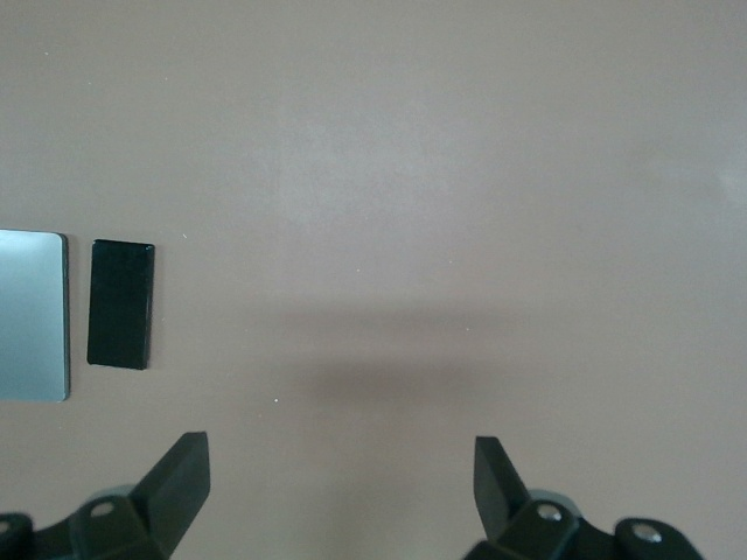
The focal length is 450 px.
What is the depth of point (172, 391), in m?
0.573
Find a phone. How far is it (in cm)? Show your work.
Position in the image: (120, 263)
Edges: (117, 367), (124, 242)
Apparent size = √((124 − 117)² + (367 − 242)²) = 125 px
Real size ≈ 15.6 cm
Depth = focal length × real size / apparent size = 450 × 15.6 / 125 = 56.2 cm
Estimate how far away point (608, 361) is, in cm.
57.4
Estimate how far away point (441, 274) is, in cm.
56.0
